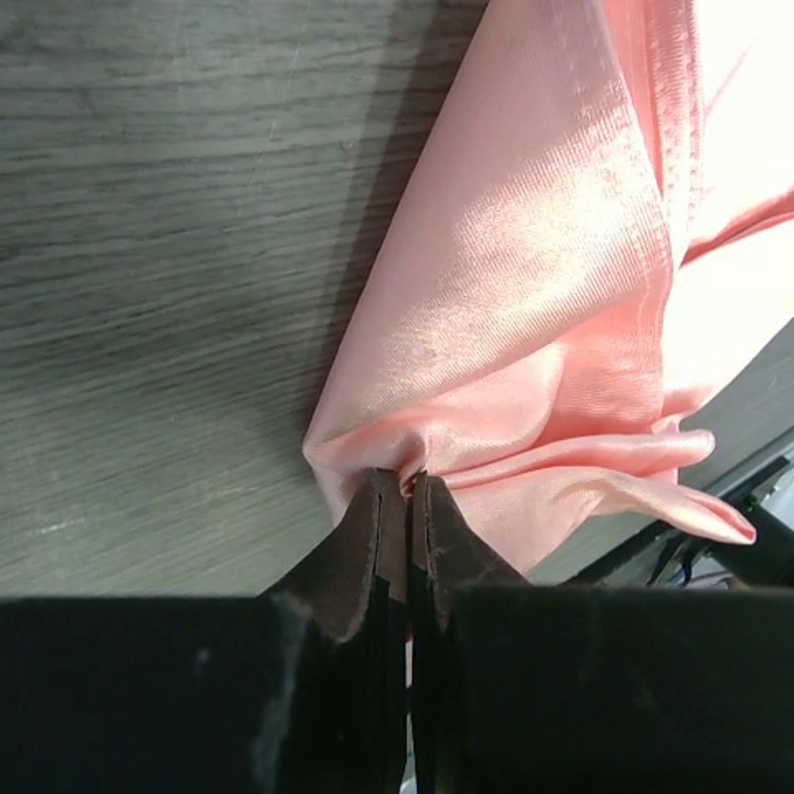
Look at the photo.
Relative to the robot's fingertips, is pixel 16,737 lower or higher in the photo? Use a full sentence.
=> Pixel 16,737 is lower in the photo.
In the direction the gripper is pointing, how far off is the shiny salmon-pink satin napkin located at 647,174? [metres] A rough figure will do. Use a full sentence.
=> Measured along the approach axis, the fingertips are short of the shiny salmon-pink satin napkin located at 647,174 by 0.04 metres.
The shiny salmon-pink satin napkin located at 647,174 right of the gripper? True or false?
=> True
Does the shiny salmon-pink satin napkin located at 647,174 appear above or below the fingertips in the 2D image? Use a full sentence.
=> The shiny salmon-pink satin napkin located at 647,174 appears above the fingertips in the 2D image.
